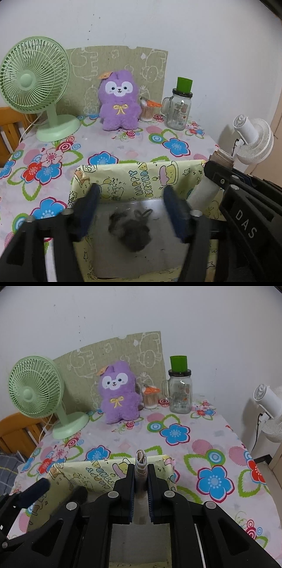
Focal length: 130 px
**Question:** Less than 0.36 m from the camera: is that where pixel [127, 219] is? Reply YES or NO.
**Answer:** YES

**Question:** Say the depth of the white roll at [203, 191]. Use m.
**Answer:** 0.132 m

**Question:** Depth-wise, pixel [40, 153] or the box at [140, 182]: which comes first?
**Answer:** the box at [140, 182]

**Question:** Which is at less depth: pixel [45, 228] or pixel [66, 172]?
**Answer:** pixel [45, 228]

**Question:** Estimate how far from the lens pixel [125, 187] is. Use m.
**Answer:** 0.187 m

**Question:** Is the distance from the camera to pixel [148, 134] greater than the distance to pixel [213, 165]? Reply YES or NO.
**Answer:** YES

